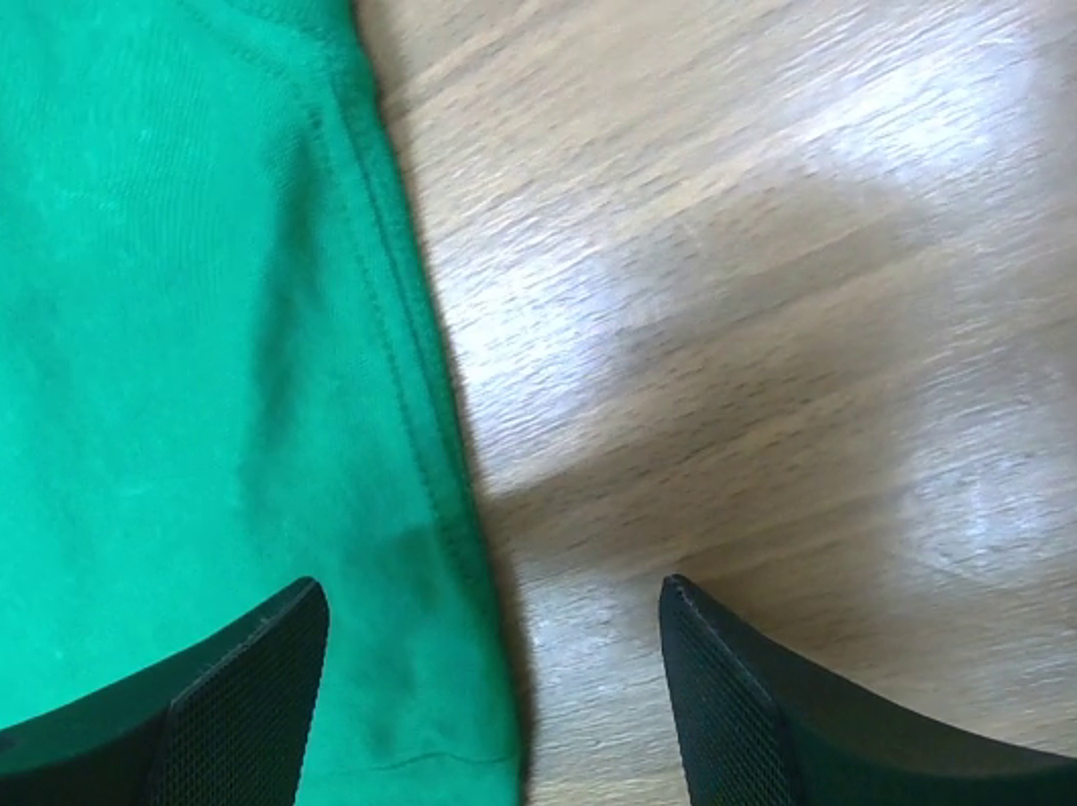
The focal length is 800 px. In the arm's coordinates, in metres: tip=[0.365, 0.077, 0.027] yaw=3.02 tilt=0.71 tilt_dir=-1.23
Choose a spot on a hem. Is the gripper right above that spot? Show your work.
Hem: pixel (450, 526)
Spot straight below the gripper: (516, 572)
Offset right in the image ≈ -0.012 m
Offset up in the image ≈ 0.010 m
Image right, in the arm's axes = (cos(yaw), sin(yaw)) = (cos(3.02), sin(3.02)) = (-0.993, 0.121)
Image up, in the arm's axes = (-sin(yaw), cos(yaw)) = (-0.121, -0.993)
Move = offset right × image right + offset up × image up = -0.012 × (-0.993, 0.121) + 0.010 × (-0.121, -0.993) = (0.011, -0.011) m
New position = tip + move = (0.365, 0.077) + (0.011, -0.011) = (0.376, 0.066) m
Length of the move = √(0.011² + (-0.011)²) = 0.016 m
Lined up (within 0.02 m)? 0.016 < 0.02, so yes
